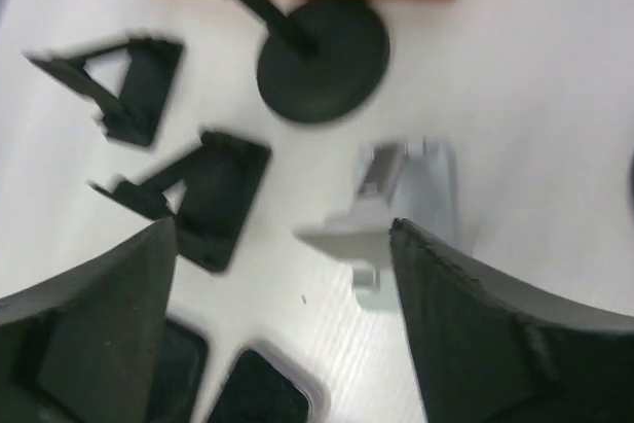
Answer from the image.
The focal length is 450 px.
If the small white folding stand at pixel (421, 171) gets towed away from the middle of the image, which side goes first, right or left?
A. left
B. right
B
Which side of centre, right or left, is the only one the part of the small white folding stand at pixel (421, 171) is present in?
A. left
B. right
B
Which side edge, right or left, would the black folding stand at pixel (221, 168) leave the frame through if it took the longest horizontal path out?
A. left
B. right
B
